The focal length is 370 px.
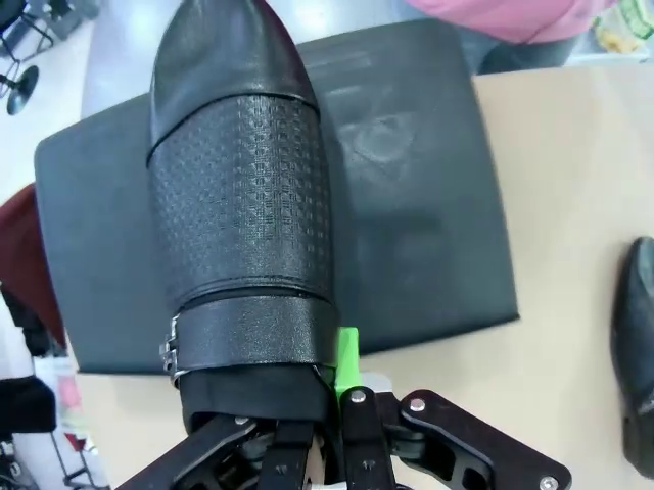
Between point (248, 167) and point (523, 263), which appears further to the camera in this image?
point (523, 263)

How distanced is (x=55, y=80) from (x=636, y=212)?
266.7 cm

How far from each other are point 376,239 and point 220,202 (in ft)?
0.57

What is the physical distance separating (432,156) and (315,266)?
179 mm

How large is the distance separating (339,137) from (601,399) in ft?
1.26

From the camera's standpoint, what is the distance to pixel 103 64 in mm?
1610

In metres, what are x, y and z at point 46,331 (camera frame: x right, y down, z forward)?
(-1.224, 0.345, 1.250)

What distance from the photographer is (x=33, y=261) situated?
680 mm

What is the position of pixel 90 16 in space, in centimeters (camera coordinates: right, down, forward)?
(-155.8, -153.0, 170.0)

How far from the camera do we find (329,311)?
124mm

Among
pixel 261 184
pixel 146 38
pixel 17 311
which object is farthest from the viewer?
pixel 146 38

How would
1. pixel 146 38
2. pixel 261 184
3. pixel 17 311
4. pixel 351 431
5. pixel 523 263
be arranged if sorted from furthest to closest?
pixel 146 38 > pixel 17 311 > pixel 523 263 > pixel 261 184 > pixel 351 431

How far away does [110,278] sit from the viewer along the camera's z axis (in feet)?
1.00

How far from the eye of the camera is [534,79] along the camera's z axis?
1.138ft

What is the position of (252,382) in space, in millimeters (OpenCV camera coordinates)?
(-23, 39, 106)

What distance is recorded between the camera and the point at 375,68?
0.848ft

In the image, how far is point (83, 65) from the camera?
1643 mm

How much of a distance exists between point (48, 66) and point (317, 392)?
9.031 ft

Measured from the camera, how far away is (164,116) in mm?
136

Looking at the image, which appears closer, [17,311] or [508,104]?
[508,104]

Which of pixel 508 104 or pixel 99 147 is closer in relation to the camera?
pixel 99 147

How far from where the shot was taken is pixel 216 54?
13.0 centimetres
